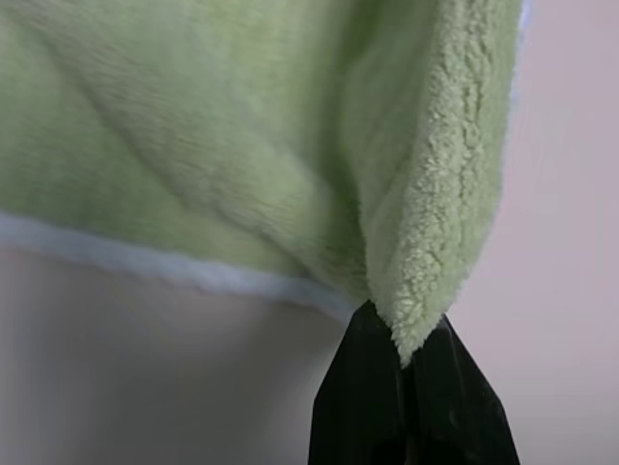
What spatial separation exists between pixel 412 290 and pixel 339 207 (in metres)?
0.046

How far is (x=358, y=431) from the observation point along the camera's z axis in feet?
0.233

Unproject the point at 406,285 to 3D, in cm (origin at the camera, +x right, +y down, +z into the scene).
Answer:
(1.8, 1.0, 9.3)

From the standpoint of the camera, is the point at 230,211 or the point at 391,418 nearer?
the point at 391,418

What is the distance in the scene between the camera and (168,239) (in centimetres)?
15.2

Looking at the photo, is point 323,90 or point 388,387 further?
point 323,90

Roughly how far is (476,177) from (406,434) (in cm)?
4.9

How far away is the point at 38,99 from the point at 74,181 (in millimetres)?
24

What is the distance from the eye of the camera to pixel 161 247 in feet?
0.497

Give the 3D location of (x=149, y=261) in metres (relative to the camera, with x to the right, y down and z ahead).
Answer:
(-0.046, 0.009, 0.151)

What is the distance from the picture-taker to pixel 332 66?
141 millimetres

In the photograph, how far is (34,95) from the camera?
146mm

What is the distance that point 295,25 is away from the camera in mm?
144

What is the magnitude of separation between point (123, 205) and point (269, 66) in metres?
0.057

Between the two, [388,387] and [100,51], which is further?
[100,51]

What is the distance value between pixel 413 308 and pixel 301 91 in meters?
0.073

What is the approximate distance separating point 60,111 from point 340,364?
0.111 m

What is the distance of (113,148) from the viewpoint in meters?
0.148

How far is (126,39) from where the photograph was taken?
142 mm

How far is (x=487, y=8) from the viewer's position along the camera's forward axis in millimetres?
95

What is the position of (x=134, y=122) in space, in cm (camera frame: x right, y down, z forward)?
(-4.7, -3.0, 14.4)
